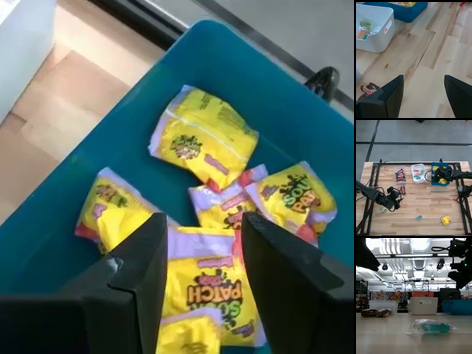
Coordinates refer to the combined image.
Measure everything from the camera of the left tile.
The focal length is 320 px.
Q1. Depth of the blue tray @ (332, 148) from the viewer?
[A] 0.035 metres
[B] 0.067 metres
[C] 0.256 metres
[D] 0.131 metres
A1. C

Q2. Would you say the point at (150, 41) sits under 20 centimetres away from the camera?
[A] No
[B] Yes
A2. A

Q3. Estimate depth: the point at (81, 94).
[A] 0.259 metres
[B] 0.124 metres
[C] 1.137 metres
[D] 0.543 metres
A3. A

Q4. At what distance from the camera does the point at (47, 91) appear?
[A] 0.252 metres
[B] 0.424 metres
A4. A

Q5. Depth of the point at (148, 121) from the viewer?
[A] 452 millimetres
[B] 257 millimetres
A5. B

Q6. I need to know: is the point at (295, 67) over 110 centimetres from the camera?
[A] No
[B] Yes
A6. B

